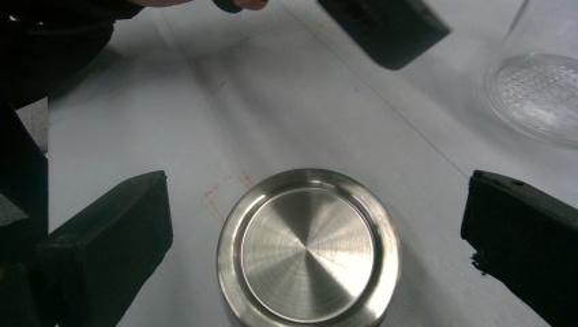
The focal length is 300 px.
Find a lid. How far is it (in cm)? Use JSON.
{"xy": [307, 255], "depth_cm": 11.4}
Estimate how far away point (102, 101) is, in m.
0.209
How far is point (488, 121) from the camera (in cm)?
15.8
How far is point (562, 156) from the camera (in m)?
0.141
